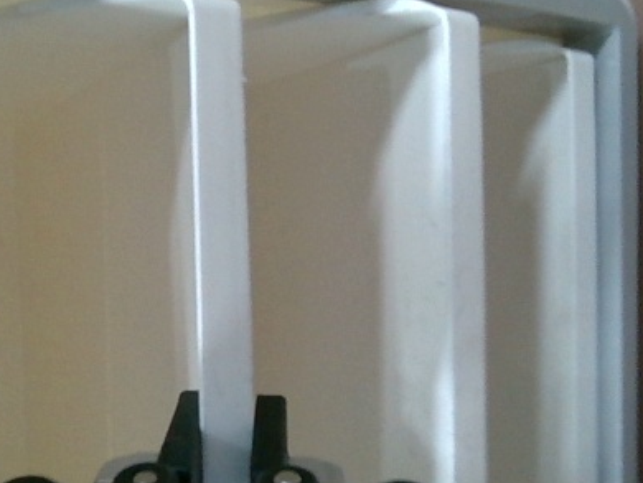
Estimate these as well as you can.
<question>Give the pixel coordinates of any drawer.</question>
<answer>(218, 223)</answer>
